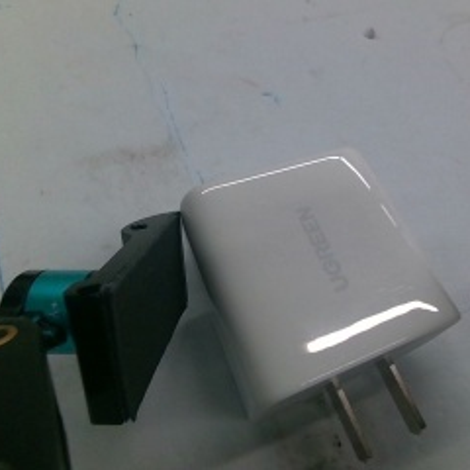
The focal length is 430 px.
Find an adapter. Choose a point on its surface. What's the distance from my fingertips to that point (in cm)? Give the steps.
Where the fingertips would meet: at (330, 263), depth: about 11.4 cm
Adapter: at (329, 298), depth: about 7.9 cm
Ahead = object depth - fingertip depth = 7.9 - 11.4 = -3.5 cm
Right of the fingertips: about -0.3 cm
Down from the fingertips: about 0.4 cm
Straight-line distance = sqrt(ahead^2 + right^2 + down^2) = sqrt((-3.5)^2 + (-0.3)^2 + 0.4^2) = 3.5 cm
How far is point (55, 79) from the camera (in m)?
0.14
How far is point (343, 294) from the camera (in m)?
0.08
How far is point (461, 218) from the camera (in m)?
0.13
